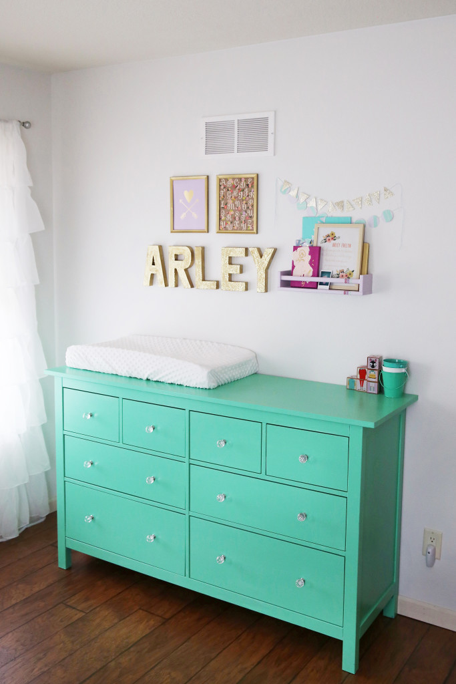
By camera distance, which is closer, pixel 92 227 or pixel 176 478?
pixel 176 478

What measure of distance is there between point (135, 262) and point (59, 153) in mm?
743

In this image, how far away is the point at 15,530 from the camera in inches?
126

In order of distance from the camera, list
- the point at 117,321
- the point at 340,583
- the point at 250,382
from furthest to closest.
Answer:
the point at 117,321
the point at 250,382
the point at 340,583

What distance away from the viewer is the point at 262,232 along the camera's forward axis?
2775 millimetres

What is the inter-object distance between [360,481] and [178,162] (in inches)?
65.2

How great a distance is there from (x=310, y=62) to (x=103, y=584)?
2.33 metres

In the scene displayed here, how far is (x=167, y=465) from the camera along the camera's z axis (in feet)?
8.46

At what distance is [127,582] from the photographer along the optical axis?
9.24 feet

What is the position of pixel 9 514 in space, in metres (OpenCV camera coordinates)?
(-1.07, 0.84, 3.18)

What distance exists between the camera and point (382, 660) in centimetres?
230

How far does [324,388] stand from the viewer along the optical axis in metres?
2.59

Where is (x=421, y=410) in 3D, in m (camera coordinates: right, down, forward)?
(0.74, 0.26, 2.50)

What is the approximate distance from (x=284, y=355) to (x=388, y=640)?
1.18 meters

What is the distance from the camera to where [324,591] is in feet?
7.42

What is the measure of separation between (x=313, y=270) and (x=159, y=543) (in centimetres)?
127

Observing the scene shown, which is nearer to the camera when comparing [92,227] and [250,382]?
[250,382]

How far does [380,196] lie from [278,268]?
0.52 metres

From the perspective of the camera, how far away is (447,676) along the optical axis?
7.27ft

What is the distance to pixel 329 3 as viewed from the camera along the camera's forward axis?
221 centimetres

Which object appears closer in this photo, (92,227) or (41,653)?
(41,653)

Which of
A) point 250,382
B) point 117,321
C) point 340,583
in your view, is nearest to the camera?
point 340,583

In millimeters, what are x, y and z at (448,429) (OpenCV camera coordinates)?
(829, 328, 2443)
